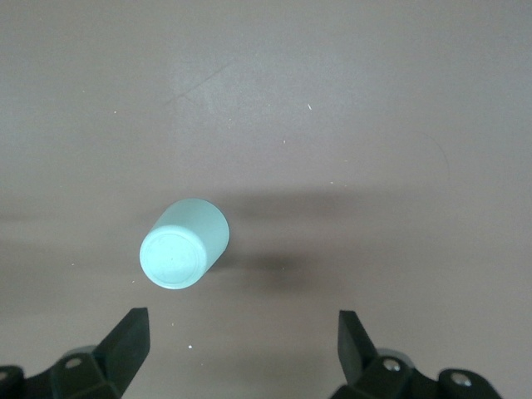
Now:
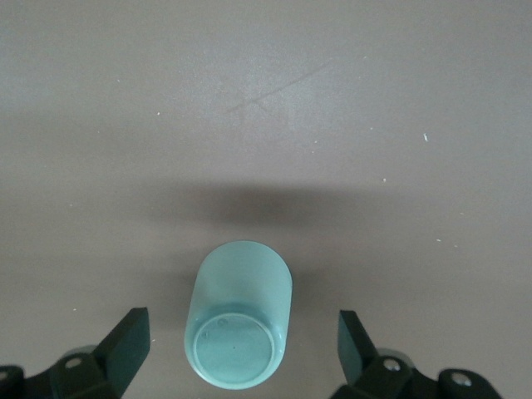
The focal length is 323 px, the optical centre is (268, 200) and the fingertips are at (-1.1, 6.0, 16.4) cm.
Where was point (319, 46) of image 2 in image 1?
[222, 49]
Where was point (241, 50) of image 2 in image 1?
[167, 59]
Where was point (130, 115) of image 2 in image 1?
[95, 116]
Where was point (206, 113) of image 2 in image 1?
[148, 107]
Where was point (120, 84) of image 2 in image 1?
[85, 94]
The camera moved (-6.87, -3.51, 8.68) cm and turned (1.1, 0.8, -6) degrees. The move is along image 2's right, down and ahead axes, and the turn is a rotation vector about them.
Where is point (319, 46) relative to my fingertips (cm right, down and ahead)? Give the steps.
Match in image 1: (222, 49)
Lens distortion: small
With the camera's turn undone = (222, 49) rotated by (-1.1, -0.8, 6) degrees = (233, 52)
Disparity in x = 233 − 319 = -86 px
Pixels from centre = 233 − 268 = -35 px
Depth = (focal length × move right − pixels from centre × move ahead) / disparity = (323 × (-6.87) − (-35) × 8.68) / (-86) = (-2219.01 − (-303.8)) / (-86) = -1915.21 / (-86) = 22.3 cm
Right of the camera ≈ 3.6 cm
Down from the camera ≈ -10.8 cm
From the fingertips = (right, down, depth) − fingertips = (3.6, -10.8, 22.3) − (-1.1, 6.0, 16.4) = (4.7, -16.8, 5.9) cm
Is that point where the fingertips would close? no
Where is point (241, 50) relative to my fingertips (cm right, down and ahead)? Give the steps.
Match in image 1: (167, 59)
Lens distortion: small
With the camera's turn undone = (167, 59) rotated by (-1.1, -0.8, 6) degrees = (178, 56)
Disparity in x = 178 − 241 = -63 px
Pixels from centre = 178 − 268 = -90 px
Depth = (focal length × move right − pixels from centre × move ahead) / disparity = (323 × (-6.87) − (-90) × 8.68) / (-63) = (-2219.01 − (-781.2)) / (-63) = -1437.81 / (-63) = 22.8 cm
Right of the camera ≈ -1.9 cm
Down from the camera ≈ -10.8 cm
From the fingertips = (right, down, depth) − fingertips = (-1.9, -10.8, 22.8) − (-1.1, 6.0, 16.4) = (-0.8, -16.8, 6.4) cm
Is that point where the fingertips would close? no
